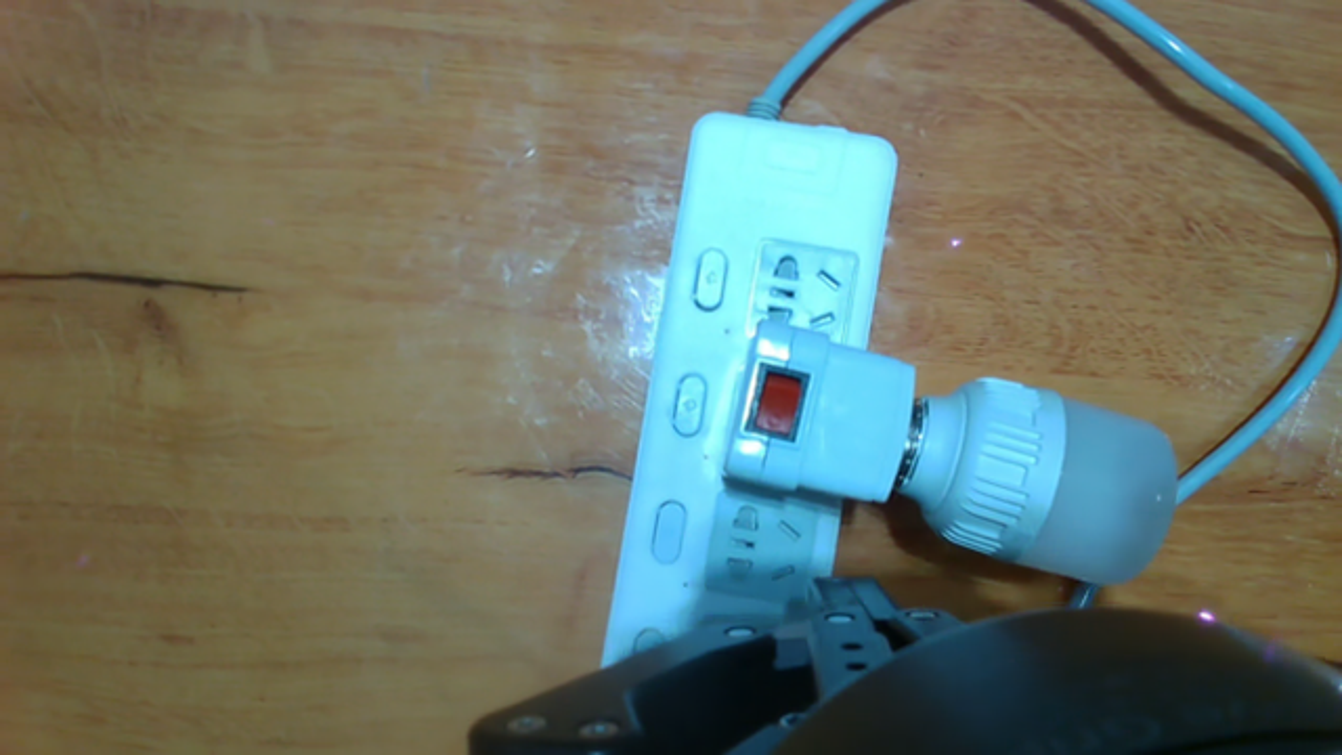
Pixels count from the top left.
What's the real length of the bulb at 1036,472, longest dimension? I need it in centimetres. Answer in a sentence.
The actual length of the bulb at 1036,472 is close to 7.2 cm.

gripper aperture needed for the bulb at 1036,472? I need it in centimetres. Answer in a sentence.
To grasp the bulb at 1036,472, the gripper must open about 4.6 cm.

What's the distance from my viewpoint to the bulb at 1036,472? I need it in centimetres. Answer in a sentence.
The camera sees the bulb at 1036,472 at a depth of 24.4 cm.

